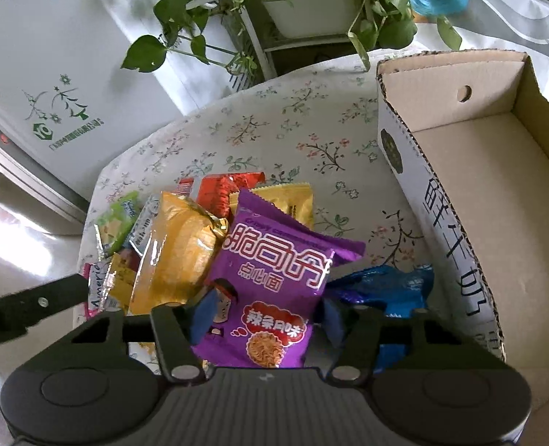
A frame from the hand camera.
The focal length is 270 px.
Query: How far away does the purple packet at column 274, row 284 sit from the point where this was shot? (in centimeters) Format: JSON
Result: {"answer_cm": 12.4}
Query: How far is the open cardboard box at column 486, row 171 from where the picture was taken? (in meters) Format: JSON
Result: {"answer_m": 0.181}
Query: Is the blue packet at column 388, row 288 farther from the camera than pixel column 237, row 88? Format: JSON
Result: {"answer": false}
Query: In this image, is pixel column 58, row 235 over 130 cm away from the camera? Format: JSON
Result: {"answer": false}
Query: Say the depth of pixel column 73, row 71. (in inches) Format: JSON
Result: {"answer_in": 10.5}
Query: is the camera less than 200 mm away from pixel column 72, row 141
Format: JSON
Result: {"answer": false}
